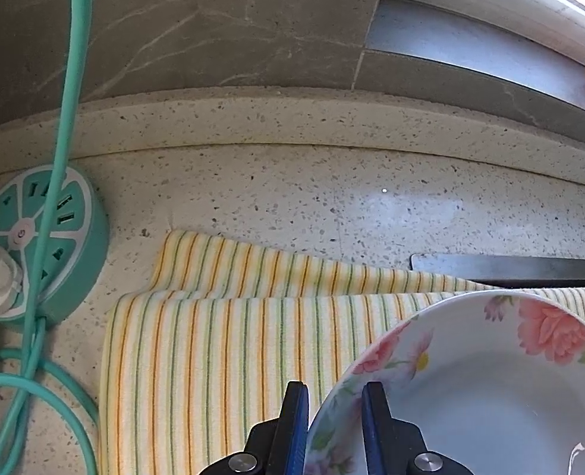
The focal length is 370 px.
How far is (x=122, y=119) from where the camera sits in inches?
9.42

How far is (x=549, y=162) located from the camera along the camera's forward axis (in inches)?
11.20

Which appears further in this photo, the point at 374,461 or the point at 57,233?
the point at 57,233

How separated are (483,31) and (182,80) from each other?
265mm

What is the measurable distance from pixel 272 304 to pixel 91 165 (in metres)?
0.197

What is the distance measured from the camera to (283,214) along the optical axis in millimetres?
249

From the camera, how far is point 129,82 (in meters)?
0.228

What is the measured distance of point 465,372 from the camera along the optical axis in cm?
13.5

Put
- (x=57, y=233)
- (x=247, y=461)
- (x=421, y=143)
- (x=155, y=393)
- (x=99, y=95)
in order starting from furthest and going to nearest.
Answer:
(x=421, y=143)
(x=99, y=95)
(x=57, y=233)
(x=155, y=393)
(x=247, y=461)

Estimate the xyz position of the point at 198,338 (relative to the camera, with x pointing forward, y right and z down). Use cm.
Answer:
(17.0, -4.7, 4.8)

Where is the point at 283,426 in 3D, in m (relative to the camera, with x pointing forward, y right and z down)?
(0.087, -0.003, 0.049)

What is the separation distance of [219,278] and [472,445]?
0.543 ft

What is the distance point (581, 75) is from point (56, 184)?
460 millimetres

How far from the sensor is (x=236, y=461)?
72 millimetres

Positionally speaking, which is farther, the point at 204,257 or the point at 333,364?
the point at 204,257

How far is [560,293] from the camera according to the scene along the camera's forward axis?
203 mm

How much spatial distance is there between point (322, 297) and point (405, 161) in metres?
0.152

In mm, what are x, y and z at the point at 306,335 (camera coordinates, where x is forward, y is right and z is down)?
(176, 7, 48)

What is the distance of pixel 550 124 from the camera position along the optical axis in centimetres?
25.8

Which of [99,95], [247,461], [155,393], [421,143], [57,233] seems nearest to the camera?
[247,461]

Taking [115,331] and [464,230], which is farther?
[464,230]

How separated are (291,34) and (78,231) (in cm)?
17.8

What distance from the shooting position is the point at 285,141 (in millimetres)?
276
